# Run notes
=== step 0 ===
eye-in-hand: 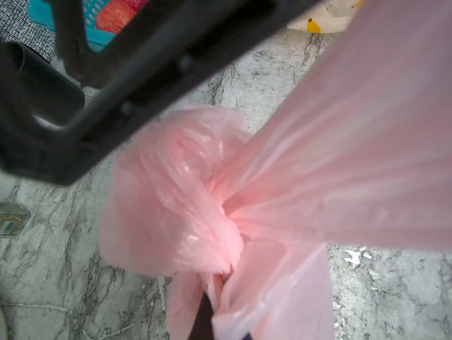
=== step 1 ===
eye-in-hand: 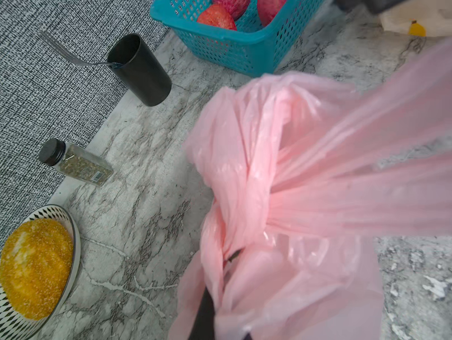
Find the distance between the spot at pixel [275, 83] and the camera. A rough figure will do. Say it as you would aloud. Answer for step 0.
twenty-eight centimetres

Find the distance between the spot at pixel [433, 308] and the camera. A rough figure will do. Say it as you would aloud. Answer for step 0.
twenty centimetres

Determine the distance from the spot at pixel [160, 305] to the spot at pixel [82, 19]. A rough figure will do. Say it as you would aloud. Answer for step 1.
fifty-four centimetres

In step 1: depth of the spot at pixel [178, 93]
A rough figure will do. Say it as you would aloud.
thirty-eight centimetres

